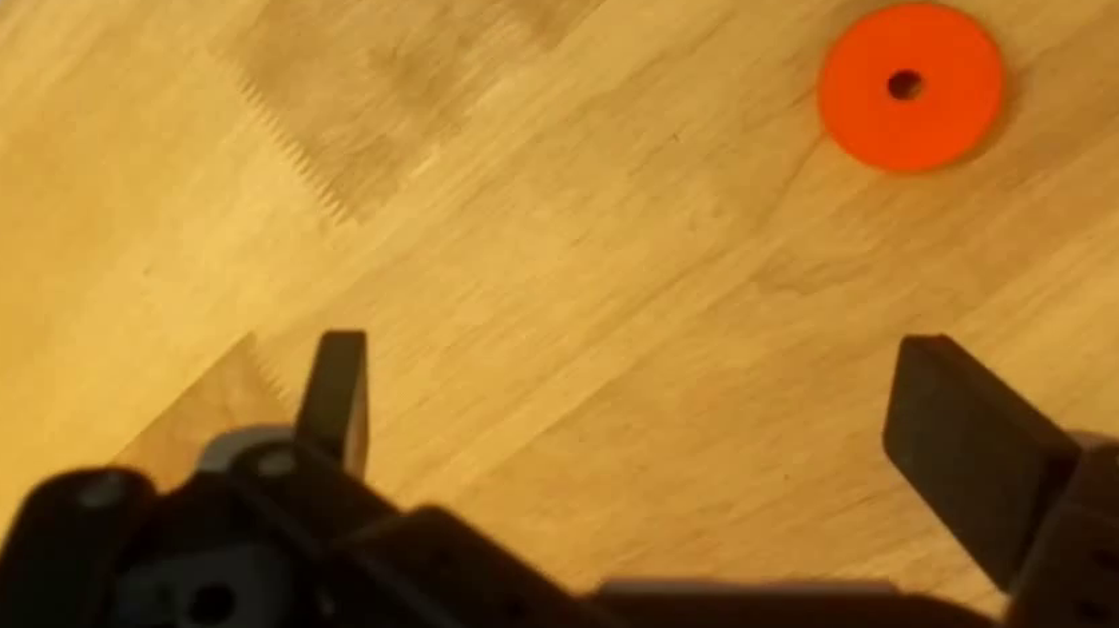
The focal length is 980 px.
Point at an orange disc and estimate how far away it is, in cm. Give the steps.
Position in the image: (912, 74)
Edge pixels: (911, 4), (911, 171)
Apparent span = 171 - 4 = 167 px
Real span ~ 3.8 cm
Distance = focal length * real span / apparent span = 980 * 3.8 / 167 = 22.3 cm
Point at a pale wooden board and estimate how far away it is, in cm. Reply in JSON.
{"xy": [377, 84], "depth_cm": 28.3}
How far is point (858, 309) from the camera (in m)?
0.234
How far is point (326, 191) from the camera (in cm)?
29.1
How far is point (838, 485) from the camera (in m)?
0.238
